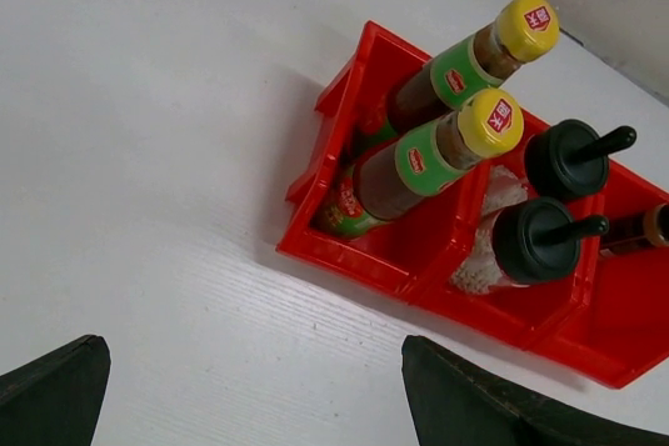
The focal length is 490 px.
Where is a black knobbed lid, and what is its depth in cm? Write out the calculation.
Position in the image: (538, 237)
Endpoints: (493, 227), (579, 256)
Size in pixels = sqrt((579 - 493)^2 + (256 - 227)^2) = 91 px
Real size ≈ 6.3 cm
Distance from the camera = focal length * real size / size in pixels = 490 * 6.3 / 91 = 33.9 cm
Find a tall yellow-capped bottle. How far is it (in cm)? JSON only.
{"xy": [524, 31], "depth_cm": 25.8}
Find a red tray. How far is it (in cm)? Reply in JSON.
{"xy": [563, 321], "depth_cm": 40.0}
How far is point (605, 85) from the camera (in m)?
0.551
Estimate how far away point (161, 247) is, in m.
0.365
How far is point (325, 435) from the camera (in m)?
0.386
